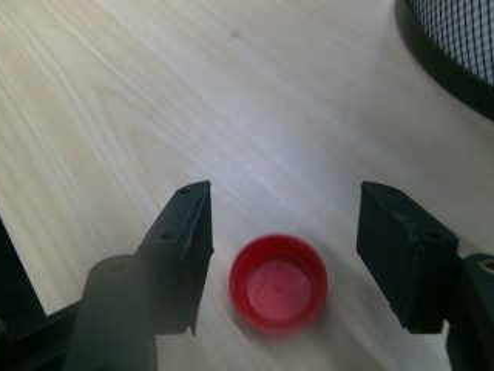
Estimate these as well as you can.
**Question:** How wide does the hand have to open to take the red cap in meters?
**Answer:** 0.033

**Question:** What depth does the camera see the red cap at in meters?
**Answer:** 0.120

